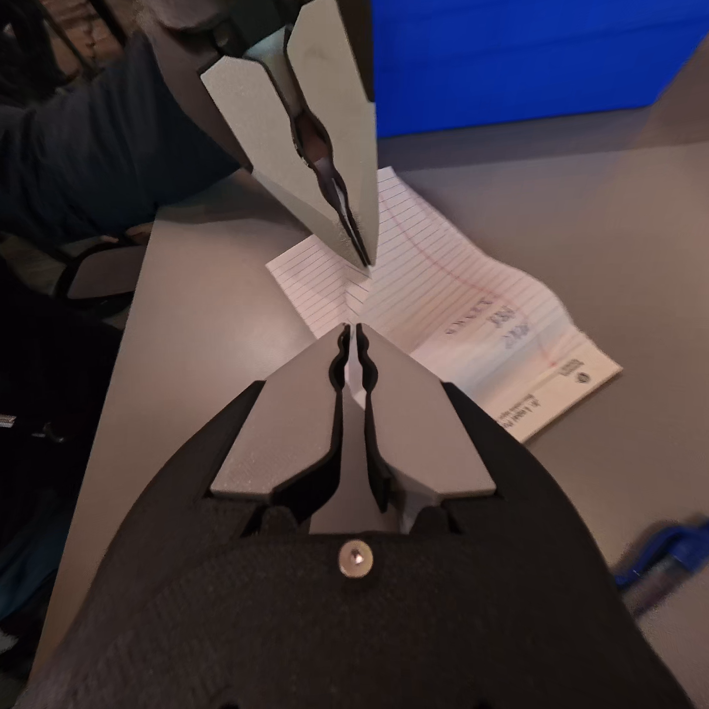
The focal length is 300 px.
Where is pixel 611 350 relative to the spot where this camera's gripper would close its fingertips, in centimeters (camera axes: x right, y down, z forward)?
(14.9, 1.2, 1.9)

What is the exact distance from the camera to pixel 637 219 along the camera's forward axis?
7.80 inches

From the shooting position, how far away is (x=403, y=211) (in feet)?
0.771

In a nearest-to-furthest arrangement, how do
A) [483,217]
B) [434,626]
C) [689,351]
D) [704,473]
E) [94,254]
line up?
[434,626], [704,473], [689,351], [483,217], [94,254]

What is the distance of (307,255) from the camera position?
236mm

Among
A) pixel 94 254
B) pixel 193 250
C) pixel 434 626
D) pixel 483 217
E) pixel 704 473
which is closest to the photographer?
pixel 434 626

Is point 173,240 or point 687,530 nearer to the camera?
point 687,530

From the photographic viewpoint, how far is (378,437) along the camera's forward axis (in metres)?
0.076

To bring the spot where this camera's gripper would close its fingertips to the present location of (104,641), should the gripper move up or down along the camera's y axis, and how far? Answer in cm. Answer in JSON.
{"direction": "down", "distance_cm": 5.6}

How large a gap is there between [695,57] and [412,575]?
1.408 ft

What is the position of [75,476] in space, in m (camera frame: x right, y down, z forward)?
(-0.269, 0.118, 0.287)

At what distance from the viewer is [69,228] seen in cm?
30.3

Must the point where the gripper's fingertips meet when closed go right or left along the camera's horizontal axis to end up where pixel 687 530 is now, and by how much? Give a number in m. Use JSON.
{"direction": "right", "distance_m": 0.148}

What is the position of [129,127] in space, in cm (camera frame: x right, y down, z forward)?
(-17.9, -18.1, 23.7)

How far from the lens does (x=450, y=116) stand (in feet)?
0.802

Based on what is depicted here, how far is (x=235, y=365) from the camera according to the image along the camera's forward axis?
0.696 ft

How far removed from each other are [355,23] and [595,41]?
0.191m

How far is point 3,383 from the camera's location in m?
0.259

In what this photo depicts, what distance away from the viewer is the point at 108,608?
0.047 m

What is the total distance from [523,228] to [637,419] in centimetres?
13.8

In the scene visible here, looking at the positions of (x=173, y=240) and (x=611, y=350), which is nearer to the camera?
(x=611, y=350)

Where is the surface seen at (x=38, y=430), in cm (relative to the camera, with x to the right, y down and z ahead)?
(-28.6, 6.9, 27.0)

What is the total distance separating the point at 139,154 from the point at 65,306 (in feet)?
0.778

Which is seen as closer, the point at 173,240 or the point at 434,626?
the point at 434,626

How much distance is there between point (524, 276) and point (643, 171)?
4.85 inches

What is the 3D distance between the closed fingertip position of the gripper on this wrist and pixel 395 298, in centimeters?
6.7

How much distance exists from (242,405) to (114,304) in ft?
1.892
